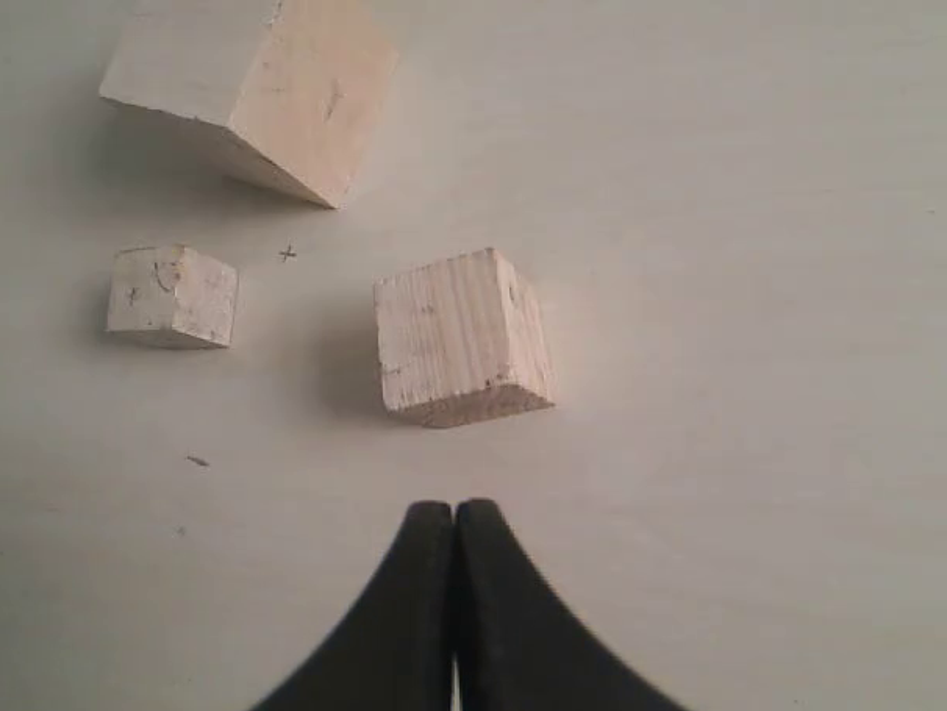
Which direction, left or right, in the image should the smallest cube located at (174, 296) be carried to place it onto the large pale cube located at (463, 350)?
(A) left (B) right
B
In the camera image, with column numbers increasing leftward, does the smallest cube located at (174, 296) have a larger or smaller column number than the gripper?
(A) larger (B) smaller
A
